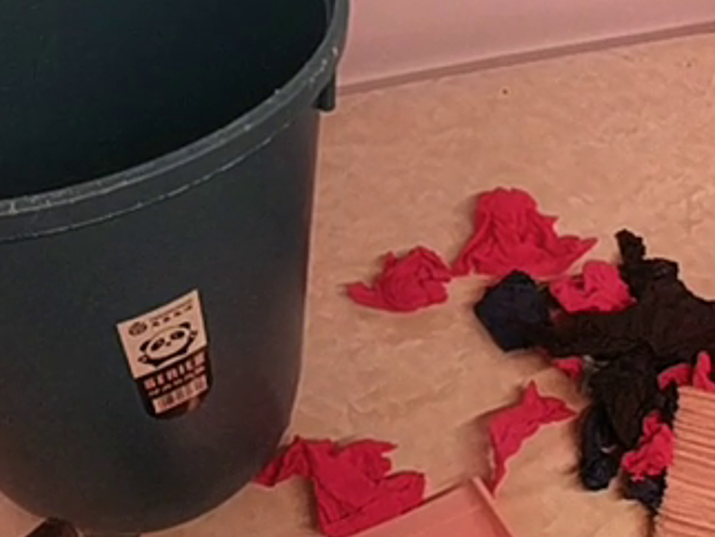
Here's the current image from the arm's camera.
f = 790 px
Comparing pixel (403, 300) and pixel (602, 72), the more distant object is pixel (602, 72).
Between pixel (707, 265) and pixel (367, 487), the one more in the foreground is pixel (367, 487).
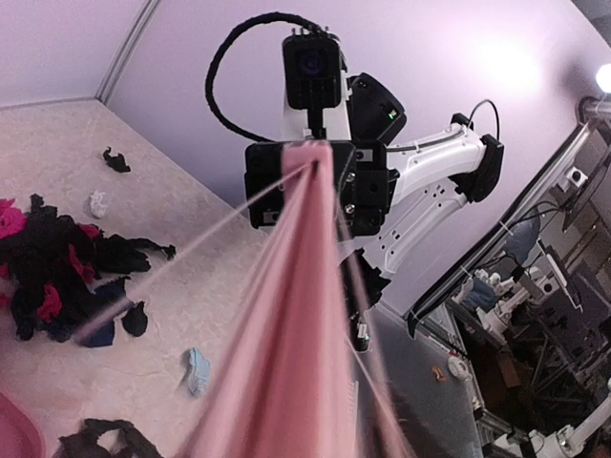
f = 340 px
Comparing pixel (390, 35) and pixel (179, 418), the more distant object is pixel (390, 35).
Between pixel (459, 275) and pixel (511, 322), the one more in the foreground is pixel (459, 275).
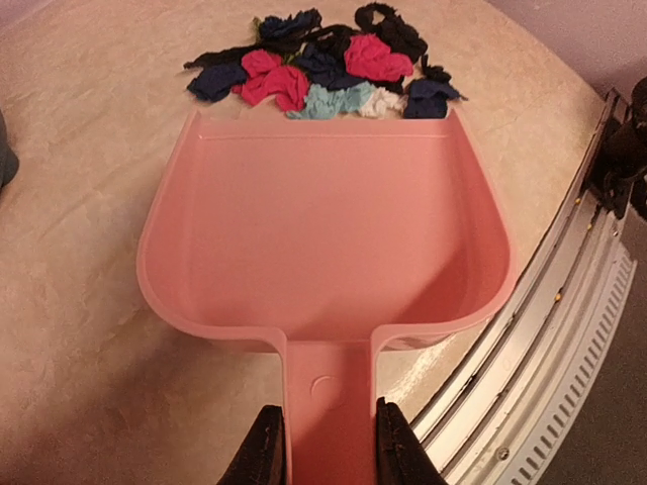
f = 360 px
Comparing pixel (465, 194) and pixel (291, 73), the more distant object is pixel (291, 73).
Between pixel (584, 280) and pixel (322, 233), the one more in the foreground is pixel (322, 233).
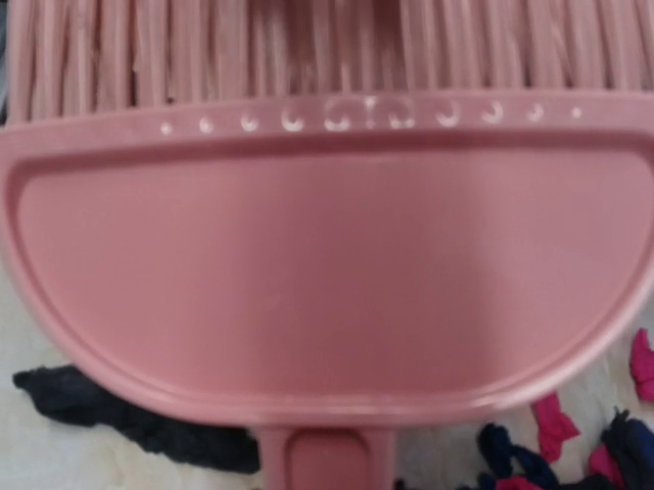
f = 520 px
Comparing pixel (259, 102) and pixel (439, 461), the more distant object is pixel (439, 461).
